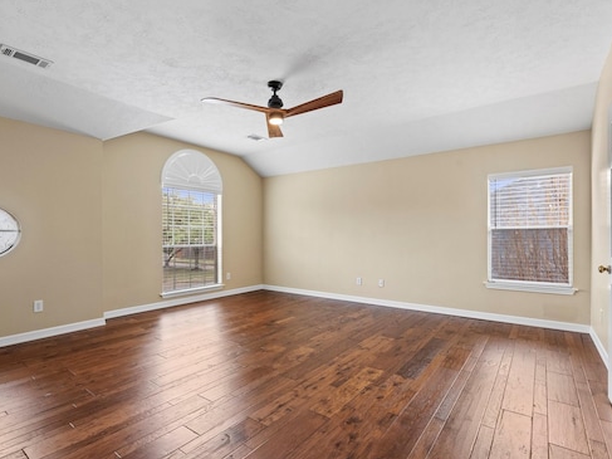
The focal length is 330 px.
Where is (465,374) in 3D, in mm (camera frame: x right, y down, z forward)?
(1404, 1279, 2922)

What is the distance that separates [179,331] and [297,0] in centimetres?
374

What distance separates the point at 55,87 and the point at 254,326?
3475mm

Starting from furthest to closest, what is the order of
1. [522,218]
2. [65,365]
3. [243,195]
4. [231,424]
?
[243,195]
[522,218]
[65,365]
[231,424]

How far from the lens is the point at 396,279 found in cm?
553

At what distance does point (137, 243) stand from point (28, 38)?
3109 mm

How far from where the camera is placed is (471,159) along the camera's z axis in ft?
16.1

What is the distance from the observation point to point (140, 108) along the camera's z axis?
12.7 ft

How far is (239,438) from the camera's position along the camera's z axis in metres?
1.95

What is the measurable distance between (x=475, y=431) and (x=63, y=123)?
5.09m

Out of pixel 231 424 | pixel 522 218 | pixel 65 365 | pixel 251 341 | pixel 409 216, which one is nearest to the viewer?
pixel 231 424

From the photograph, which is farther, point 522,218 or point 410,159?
point 410,159

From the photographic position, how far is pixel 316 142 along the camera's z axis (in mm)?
5664

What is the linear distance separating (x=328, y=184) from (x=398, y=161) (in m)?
1.42

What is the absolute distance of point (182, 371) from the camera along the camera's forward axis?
293 cm

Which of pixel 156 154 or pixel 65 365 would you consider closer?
pixel 65 365

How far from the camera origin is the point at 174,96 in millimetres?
3612

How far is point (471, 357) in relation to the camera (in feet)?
10.9

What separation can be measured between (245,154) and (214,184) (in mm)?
901

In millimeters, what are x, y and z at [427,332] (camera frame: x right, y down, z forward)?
(1511, 1288, 4119)

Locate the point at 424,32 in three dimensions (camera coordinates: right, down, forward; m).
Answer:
(0.89, -1.49, 2.54)

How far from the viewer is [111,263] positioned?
4.76 m

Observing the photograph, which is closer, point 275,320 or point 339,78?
point 339,78
